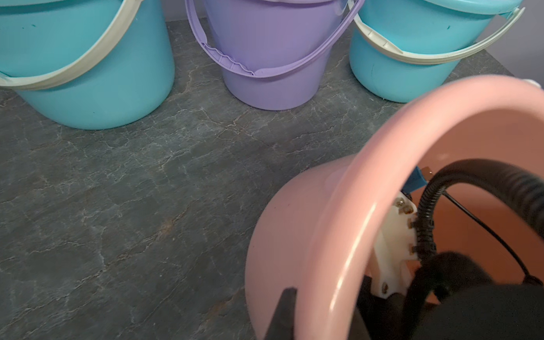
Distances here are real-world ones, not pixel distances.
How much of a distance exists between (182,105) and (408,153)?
37.8 cm

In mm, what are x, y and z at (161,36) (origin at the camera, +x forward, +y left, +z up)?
(335, 131, 153)

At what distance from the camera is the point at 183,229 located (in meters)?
0.312

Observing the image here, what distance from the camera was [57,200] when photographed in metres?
0.327

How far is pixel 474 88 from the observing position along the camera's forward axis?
0.076m

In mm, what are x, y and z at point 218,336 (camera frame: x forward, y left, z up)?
(264, 47, -144)

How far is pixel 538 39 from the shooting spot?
1.462ft

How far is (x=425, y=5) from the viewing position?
0.883 ft

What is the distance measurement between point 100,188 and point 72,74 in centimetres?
12.7

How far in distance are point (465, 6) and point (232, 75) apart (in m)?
0.284

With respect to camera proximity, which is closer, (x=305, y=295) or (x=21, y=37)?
(x=305, y=295)

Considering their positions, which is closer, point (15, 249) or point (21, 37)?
point (21, 37)

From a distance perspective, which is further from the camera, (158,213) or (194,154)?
(194,154)

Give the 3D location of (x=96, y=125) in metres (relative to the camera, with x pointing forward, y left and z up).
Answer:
(0.354, 0.210, 0.052)

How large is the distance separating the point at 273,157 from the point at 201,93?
150 mm

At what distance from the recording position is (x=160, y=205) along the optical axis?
0.326m

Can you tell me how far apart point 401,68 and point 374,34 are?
0.061m

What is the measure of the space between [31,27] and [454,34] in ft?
1.378

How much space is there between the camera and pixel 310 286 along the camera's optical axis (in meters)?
0.065

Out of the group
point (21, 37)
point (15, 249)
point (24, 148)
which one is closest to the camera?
point (21, 37)

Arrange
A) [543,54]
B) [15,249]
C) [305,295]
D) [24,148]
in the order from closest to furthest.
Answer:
1. [305,295]
2. [15,249]
3. [24,148]
4. [543,54]

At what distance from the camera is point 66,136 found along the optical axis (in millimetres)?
368

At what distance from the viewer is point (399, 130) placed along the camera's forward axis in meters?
0.071
